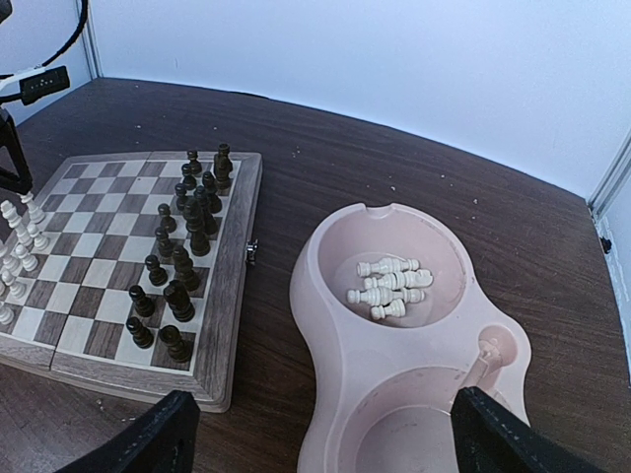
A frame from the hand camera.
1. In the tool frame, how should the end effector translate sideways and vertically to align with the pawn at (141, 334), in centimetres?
left by 12.7cm, down by 6.0cm
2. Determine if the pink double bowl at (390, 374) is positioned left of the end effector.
no
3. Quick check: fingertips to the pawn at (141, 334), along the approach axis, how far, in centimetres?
9.6cm
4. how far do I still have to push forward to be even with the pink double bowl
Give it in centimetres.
7.7cm
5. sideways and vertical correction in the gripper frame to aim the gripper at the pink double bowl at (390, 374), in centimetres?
right by 4.1cm, down by 6.8cm
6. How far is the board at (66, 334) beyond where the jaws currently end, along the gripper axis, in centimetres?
9.2cm
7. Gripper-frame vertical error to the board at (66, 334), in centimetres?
down by 6.8cm
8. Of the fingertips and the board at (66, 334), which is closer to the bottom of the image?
the fingertips
